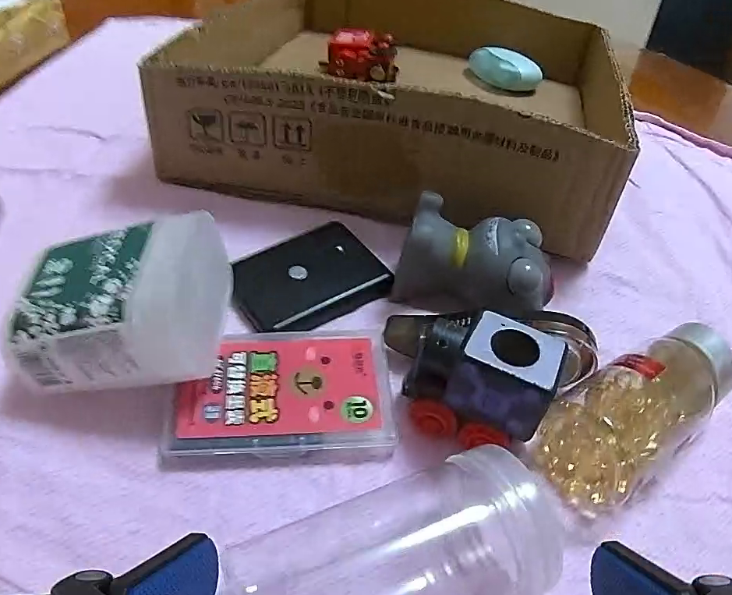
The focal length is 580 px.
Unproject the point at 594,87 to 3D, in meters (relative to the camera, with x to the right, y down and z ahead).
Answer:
(0.162, -0.161, 0.385)

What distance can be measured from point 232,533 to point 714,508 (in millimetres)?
194

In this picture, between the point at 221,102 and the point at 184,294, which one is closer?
the point at 184,294

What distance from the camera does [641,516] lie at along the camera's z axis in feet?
0.644

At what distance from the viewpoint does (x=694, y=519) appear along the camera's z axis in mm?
196

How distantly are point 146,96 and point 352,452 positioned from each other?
21.1 centimetres

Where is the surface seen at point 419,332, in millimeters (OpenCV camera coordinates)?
(21, 14, 228)

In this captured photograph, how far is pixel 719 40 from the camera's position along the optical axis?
122.92 inches

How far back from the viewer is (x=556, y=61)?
441 millimetres

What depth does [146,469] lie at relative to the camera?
197 mm

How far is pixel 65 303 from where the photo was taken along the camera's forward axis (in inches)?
7.57

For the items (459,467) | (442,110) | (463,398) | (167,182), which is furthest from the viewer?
(167,182)

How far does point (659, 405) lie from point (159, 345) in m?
0.178

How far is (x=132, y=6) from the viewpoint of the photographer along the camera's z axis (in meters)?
0.571

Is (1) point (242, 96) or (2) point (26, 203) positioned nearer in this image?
(1) point (242, 96)

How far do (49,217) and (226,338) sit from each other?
15.6cm

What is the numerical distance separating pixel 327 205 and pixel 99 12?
484mm

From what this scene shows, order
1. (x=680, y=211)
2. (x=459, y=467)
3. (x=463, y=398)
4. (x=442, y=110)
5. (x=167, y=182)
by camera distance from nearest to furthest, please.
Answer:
(x=459, y=467) → (x=463, y=398) → (x=442, y=110) → (x=167, y=182) → (x=680, y=211)

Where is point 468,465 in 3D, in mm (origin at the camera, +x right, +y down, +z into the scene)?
(31, 50, 168)

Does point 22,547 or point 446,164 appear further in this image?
point 446,164

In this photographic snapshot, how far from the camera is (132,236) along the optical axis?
0.699 feet

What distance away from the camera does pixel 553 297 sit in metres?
0.275

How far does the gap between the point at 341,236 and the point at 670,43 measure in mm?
3953
